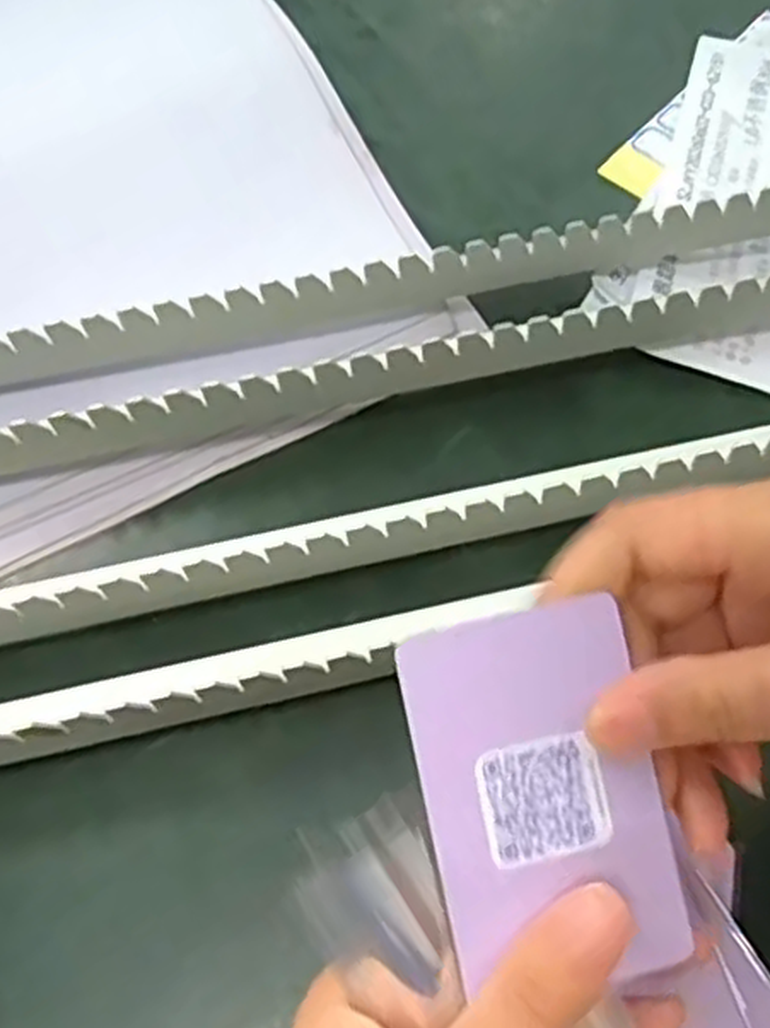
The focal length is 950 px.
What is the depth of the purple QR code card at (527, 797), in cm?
21.8
